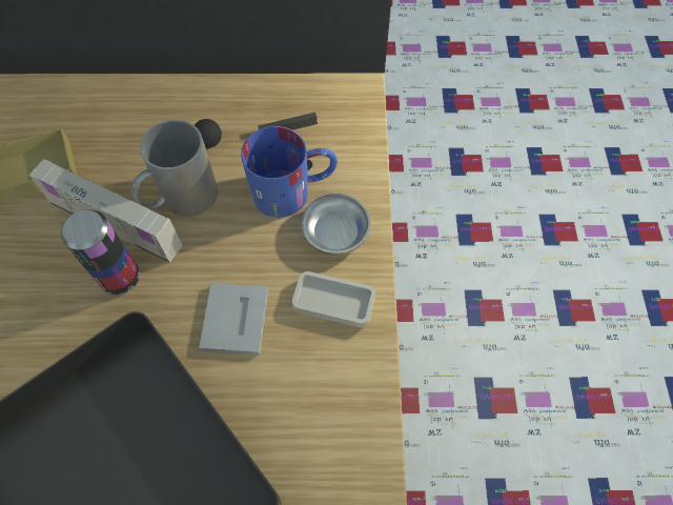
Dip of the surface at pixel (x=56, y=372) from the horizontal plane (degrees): 90
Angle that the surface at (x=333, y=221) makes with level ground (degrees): 0
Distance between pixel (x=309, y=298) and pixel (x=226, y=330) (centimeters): 11
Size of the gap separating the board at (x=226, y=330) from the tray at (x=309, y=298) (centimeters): 3
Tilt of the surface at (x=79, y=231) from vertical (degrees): 90
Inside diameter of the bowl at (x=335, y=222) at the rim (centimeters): 9
